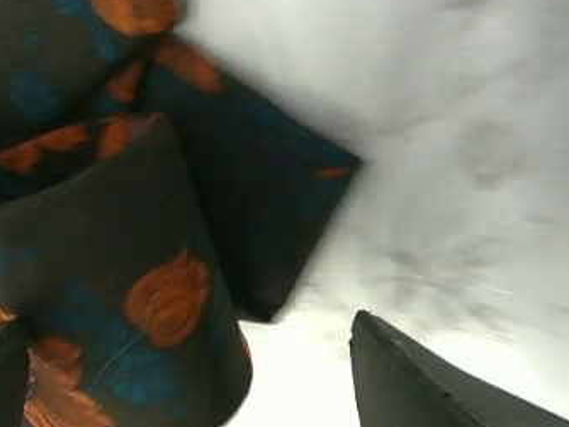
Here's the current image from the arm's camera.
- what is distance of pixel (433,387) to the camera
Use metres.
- About 0.102 m.
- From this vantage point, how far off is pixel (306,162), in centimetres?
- About 14.9 cm.
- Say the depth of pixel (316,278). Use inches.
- About 6.7 in.
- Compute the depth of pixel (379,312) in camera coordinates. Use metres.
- About 0.167 m.
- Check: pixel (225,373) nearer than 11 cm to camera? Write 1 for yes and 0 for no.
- 0
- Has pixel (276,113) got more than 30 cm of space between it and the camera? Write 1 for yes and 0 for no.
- 0
